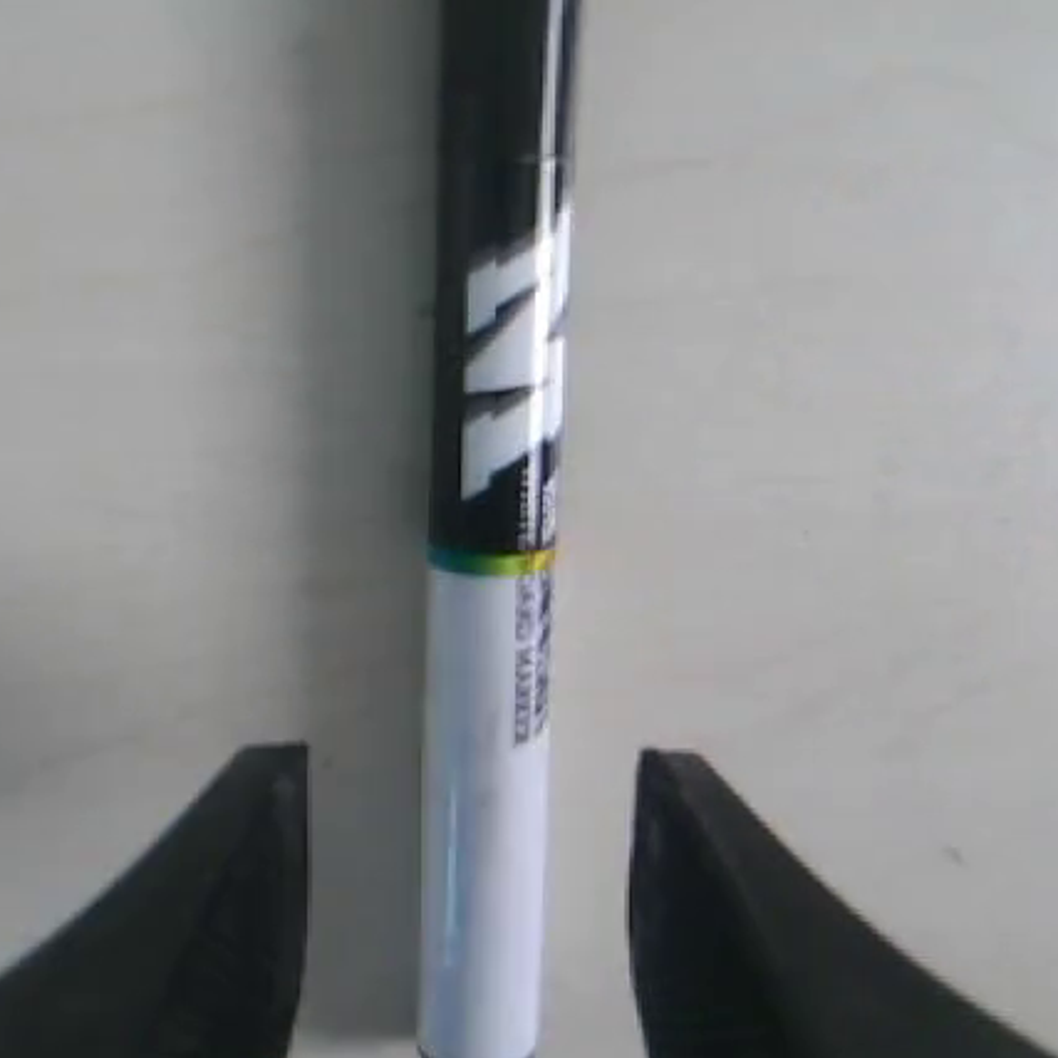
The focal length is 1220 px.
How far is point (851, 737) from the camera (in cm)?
16.2
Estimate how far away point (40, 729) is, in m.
0.142
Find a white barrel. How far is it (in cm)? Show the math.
Pixel: (486, 846)
Edge pixels: (426, 817), (547, 820)
Apparent size = sqrt((547 - 426)**2 + (820 - 817)**2) = 121 px
Actual size ~ 1.4 cm
Distance from the camera = focal length * actual size / apparent size = 1220 * 1.4 / 121 = 14.1 cm
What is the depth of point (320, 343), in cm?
13.7
